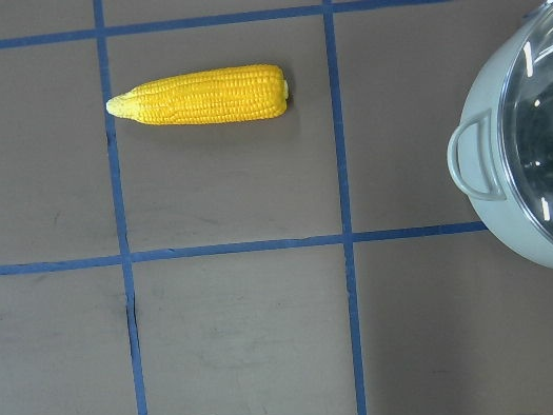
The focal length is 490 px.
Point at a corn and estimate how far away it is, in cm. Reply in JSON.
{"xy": [252, 92], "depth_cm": 46.7}
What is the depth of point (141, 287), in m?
0.525
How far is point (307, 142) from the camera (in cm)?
51.1
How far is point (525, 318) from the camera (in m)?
0.516
